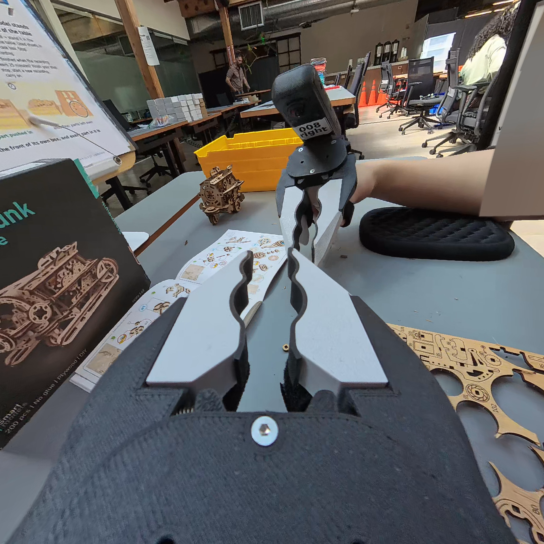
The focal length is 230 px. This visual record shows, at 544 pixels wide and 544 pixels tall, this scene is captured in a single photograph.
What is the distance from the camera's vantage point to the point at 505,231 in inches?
11.80

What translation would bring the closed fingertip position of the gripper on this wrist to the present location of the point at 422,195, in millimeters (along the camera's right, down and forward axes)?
(209, -92, 163)

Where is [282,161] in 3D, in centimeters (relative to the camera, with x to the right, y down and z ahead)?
(2.2, -24.6, 50.6)

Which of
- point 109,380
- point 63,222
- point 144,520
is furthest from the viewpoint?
point 63,222

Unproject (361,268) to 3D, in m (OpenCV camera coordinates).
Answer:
(0.119, -0.005, 0.304)

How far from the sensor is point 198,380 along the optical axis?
0.211 feet

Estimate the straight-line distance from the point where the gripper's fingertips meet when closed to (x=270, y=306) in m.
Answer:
0.131

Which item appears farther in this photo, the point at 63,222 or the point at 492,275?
the point at 492,275

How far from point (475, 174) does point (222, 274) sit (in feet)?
1.197

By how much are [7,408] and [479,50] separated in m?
3.919

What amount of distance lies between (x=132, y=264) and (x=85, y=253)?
2.34 inches

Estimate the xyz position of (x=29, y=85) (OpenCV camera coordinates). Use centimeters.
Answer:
(-30.6, -23.5, 28.8)

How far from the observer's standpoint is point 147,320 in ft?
0.846

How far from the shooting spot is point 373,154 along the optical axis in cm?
324.5

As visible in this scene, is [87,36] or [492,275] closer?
[492,275]

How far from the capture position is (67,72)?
33.2 centimetres

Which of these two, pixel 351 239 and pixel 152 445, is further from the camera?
pixel 351 239

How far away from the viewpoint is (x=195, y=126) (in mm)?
2980

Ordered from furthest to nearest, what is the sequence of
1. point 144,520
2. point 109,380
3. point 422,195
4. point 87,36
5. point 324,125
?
point 87,36, point 422,195, point 324,125, point 109,380, point 144,520

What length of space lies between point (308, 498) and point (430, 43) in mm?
6861

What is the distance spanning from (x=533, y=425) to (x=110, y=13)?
732.2cm

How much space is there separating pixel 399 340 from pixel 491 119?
83.5 centimetres

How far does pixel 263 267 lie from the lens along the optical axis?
1.046 ft

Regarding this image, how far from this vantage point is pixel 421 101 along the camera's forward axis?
3.616m

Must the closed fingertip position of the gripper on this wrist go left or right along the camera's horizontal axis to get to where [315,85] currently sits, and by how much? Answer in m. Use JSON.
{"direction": "right", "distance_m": 0.039}

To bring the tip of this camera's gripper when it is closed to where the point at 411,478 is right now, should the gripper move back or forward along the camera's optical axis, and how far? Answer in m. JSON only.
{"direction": "back", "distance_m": 0.110}

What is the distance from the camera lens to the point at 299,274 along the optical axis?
4.25 inches
